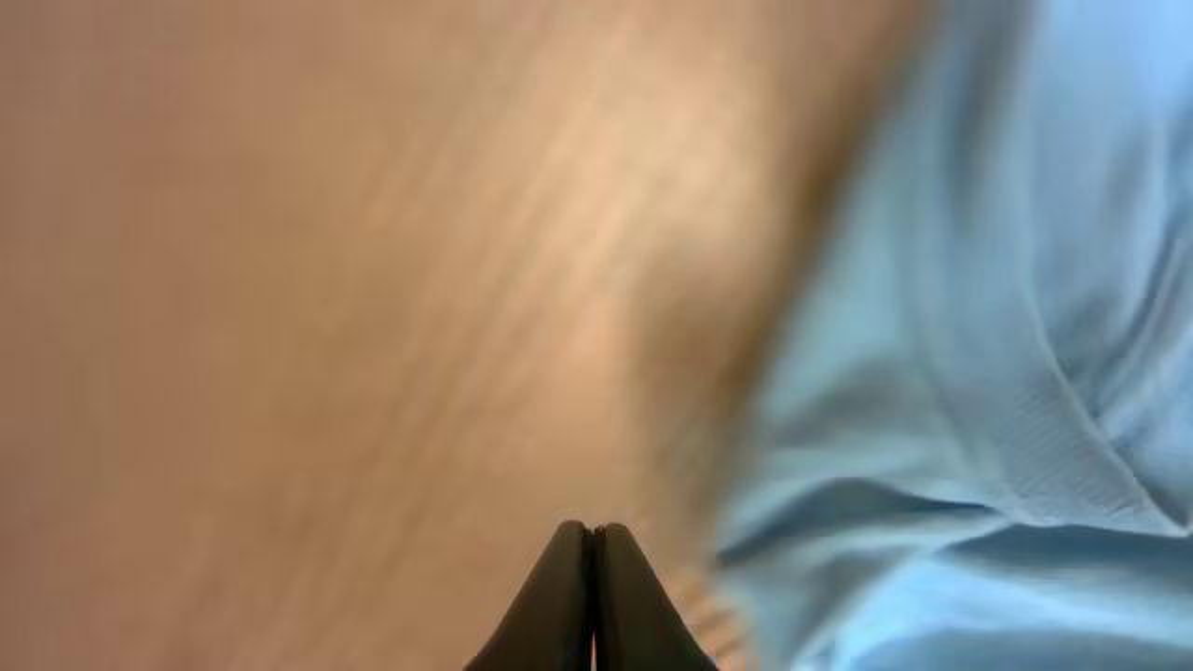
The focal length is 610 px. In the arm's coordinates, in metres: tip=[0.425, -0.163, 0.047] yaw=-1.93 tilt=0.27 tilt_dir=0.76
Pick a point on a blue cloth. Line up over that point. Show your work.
Blue cloth: at (959, 506)
Where the gripper would land: (645, 413)
Offset right in the picture: about 0.070 m
Offset up in the picture: about -0.012 m
Picture right, in the arm's axes = (cos(yaw), sin(yaw)) = (cos(-1.93), sin(-1.93)) = (-0.352, -0.936)
Picture up, in the arm's axes = (-sin(yaw), cos(yaw)) = (0.936, -0.352)
Move = offset right * picture right + offset up * picture up = 0.070 * (-0.352, -0.936) + (-0.012) * (0.936, -0.352) = (-0.036, -0.061) m
New position = tip + move = (0.425, -0.163) + (-0.036, -0.061) = (0.389, -0.224) m
Length of the move = sqrt((-0.036)^2 + (-0.061)^2) = 0.071 m
Lined up already (within 0.02 m)? 0.071 >= 0.02, so no
